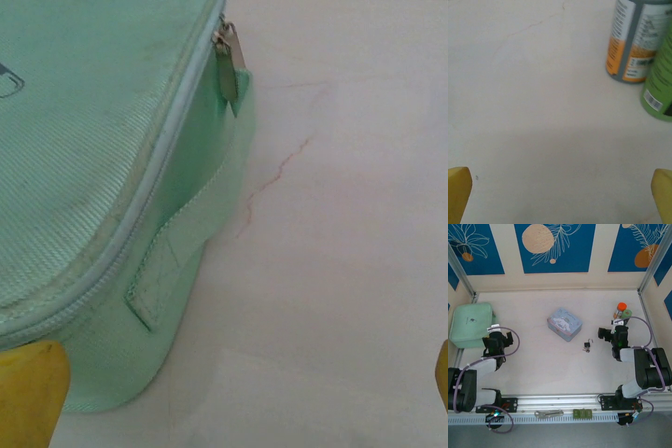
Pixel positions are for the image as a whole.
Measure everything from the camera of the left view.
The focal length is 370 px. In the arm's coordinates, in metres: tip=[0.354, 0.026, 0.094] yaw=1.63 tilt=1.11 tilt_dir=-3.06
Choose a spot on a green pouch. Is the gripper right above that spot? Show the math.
Green pouch: pixel (47, 169)
Where the gripper would land: (262, 420)
Error right in the image ≈ -0.073 m
Error up in the image ≈ 0.068 m
Image right, in the arm's axes = (cos(yaw), sin(yaw)) = (cos(1.63), sin(1.63)) = (-0.059, 0.998)
Image up, in the arm's axes = (-sin(yaw), cos(yaw)) = (-0.998, -0.059)
Move = error right * image right + error up * image up = -0.073 * (-0.059, 0.998) + 0.068 * (-0.998, -0.059) = (-0.064, -0.077) m
Goal = tip + move = (0.354, 0.026) + (-0.064, -0.077) = (0.290, -0.051) m
Distance to move = sqrt((-0.064)^2 + (-0.077)^2) = 0.100 m
Lined up (within 0.02 m)? 0.100 >= 0.02, so no
